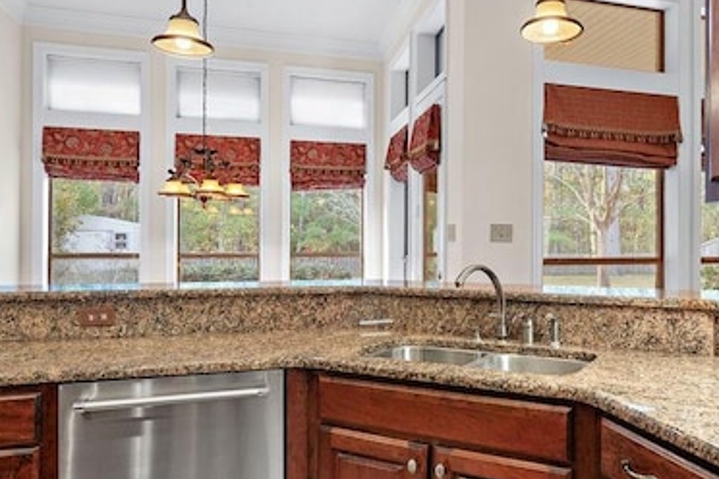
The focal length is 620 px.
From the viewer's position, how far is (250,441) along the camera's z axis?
2015 millimetres

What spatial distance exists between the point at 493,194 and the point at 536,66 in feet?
2.91

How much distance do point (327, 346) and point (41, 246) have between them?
16.2ft

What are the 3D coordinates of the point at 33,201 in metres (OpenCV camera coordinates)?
(-2.93, -0.33, 6.22)

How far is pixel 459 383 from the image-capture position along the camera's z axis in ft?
5.61

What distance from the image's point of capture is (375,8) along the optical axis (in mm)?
5679

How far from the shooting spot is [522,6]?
3.94 m

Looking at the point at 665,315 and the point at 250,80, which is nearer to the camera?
the point at 665,315

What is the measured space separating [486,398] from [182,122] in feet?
17.8

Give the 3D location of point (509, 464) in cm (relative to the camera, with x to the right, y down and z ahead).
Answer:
(41, 61, 161)

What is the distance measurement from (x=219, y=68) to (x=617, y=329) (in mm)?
5424

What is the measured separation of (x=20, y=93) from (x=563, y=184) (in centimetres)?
495

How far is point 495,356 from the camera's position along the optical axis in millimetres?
2168

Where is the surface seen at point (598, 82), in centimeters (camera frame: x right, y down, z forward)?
(167, -109, 414)

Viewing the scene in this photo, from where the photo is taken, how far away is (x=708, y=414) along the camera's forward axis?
1.21 metres

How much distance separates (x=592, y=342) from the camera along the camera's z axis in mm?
2088

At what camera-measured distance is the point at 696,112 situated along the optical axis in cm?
421

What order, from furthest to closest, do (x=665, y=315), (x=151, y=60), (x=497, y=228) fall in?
(x=151, y=60), (x=497, y=228), (x=665, y=315)

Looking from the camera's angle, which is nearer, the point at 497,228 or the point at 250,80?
the point at 497,228

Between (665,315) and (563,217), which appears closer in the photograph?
(665,315)

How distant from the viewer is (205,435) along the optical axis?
200 centimetres

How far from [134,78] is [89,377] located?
5081 mm

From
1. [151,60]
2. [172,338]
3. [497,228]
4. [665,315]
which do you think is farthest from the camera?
[151,60]
